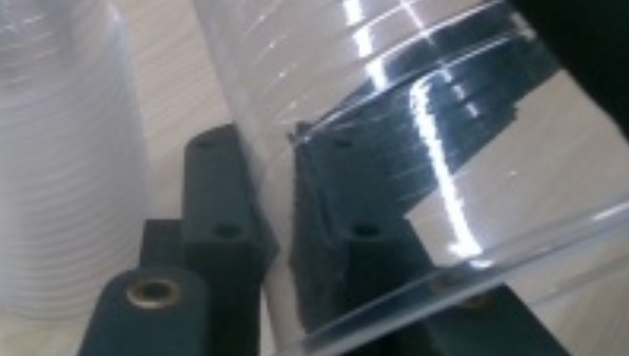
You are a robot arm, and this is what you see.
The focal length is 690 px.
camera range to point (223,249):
0.08 m
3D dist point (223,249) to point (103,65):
0.13 m
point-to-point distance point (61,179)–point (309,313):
0.14 m
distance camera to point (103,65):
0.19 m
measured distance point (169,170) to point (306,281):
0.22 m
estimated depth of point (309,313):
0.08 m
